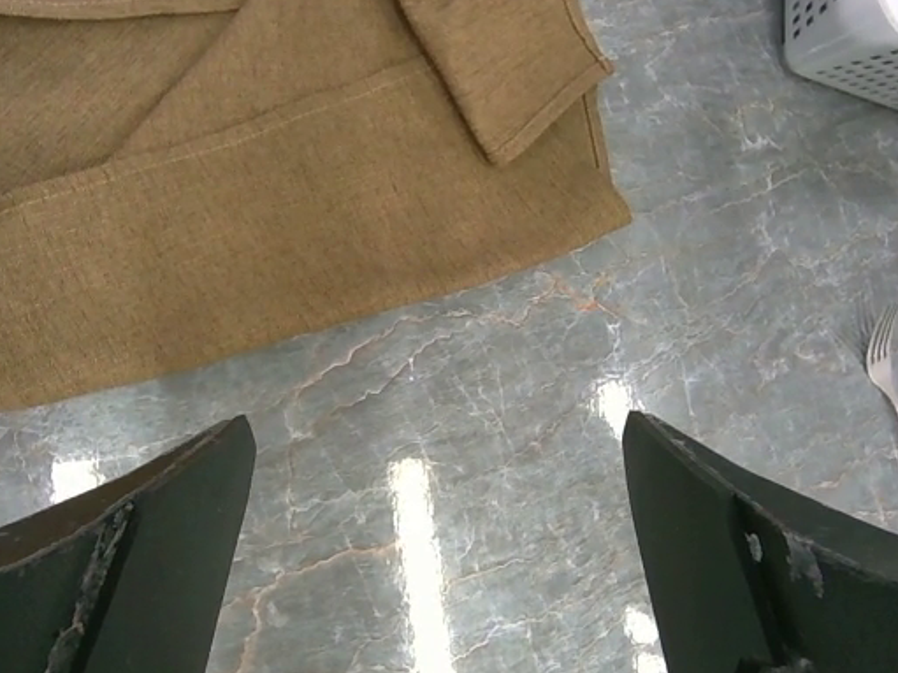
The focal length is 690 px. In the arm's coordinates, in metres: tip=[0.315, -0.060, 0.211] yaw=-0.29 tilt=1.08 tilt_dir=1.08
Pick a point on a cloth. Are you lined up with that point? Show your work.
Cloth: pixel (181, 144)
Going straight down, the gripper lands at: (300, 449)
Error right in the image ≈ -0.063 m
Error up in the image ≈ 0.144 m
Image right, in the arm's axes = (cos(yaw), sin(yaw)) = (cos(-0.29), sin(-0.29)) = (0.958, -0.286)
Image up, in the arm's axes = (-sin(yaw), cos(yaw)) = (0.286, 0.958)
Move = error right × image right + error up × image up = -0.063 × (0.958, -0.286) + 0.144 × (0.286, 0.958) = (-0.019, 0.156) m
New position = tip + move = (0.315, -0.060) + (-0.019, 0.156) = (0.296, 0.096) m
Length of the move = √((-0.019)² + 0.156²) = 0.157 m
Lined up (within 0.02 m)? 0.157 ≥ 0.02, so no
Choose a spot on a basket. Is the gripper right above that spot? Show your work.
Basket: pixel (858, 43)
Going straight down, the gripper lands at: (300, 449)
Error right in the image ≈ 0.320 m
Error up in the image ≈ 0.244 m
Image right, in the arm's axes = (cos(yaw), sin(yaw)) = (cos(-0.29), sin(-0.29)) = (0.958, -0.286)
Image up, in the arm's axes = (-sin(yaw), cos(yaw)) = (0.286, 0.958)
Move = error right × image right + error up × image up = 0.320 × (0.958, -0.286) + 0.244 × (0.286, 0.958) = (0.376, 0.142) m
New position = tip + move = (0.315, -0.060) + (0.376, 0.142) = (0.691, 0.082) m
Length of the move = √(0.376² + 0.142²) = 0.402 m
Lined up (within 0.02 m)? 0.402 ≥ 0.02, so no
